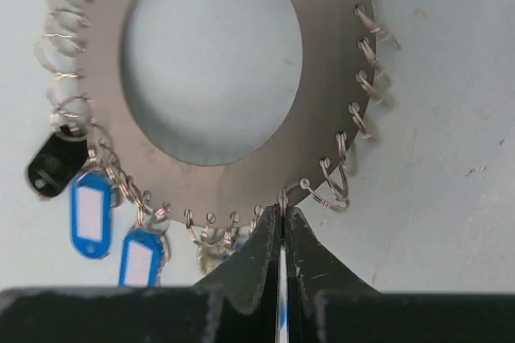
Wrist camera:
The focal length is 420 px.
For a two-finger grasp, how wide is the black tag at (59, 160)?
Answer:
2.2 cm
